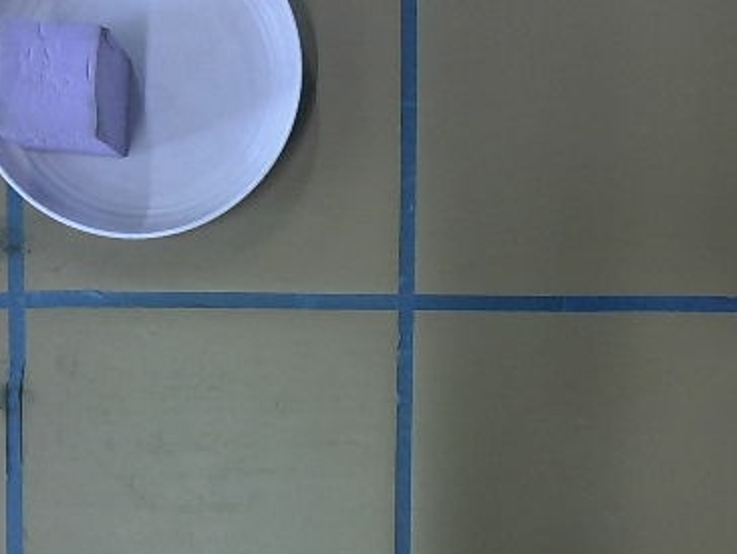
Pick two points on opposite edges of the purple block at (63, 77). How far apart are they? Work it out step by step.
Physical span: about 6.7 cm
Opposite edges: (59, 149), (66, 24)
Apparent span = sqrt((66 - 59)^2 + (149 - 24)^2) = 125 px
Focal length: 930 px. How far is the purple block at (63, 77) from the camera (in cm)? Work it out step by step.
Depth = focal length * physical span / apparent span = 930 * 6.7 / 125 = 49.8 cm
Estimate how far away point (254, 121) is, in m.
0.569
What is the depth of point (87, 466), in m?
0.578
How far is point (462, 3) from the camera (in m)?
0.573
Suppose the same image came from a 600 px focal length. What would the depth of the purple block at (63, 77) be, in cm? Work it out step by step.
Depth = focal length * physical span / apparent span = 600 * 6.7 / 125 = 32.2 cm
